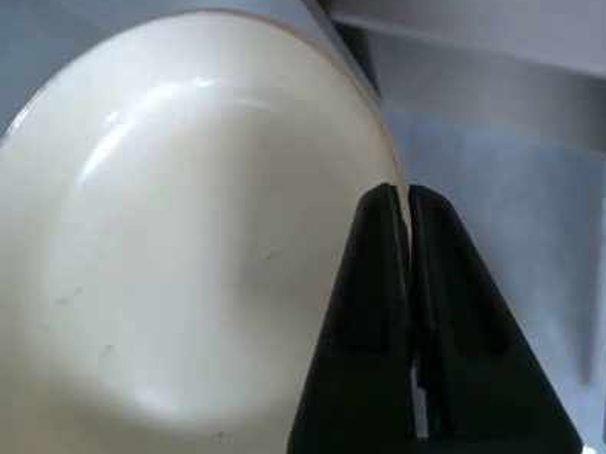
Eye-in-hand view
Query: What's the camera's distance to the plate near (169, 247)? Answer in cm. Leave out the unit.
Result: 19.1
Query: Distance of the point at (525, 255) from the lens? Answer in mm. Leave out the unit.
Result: 800
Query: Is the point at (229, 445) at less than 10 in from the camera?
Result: Yes.
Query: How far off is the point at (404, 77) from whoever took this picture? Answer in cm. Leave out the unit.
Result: 73.3
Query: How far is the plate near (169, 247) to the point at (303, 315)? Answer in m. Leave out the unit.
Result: 0.057
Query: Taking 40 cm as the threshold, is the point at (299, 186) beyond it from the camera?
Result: No.
